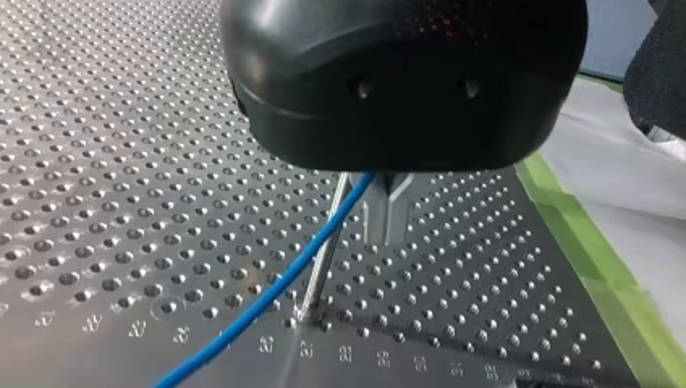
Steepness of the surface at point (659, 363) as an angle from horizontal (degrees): 0°
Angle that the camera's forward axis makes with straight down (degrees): 57°
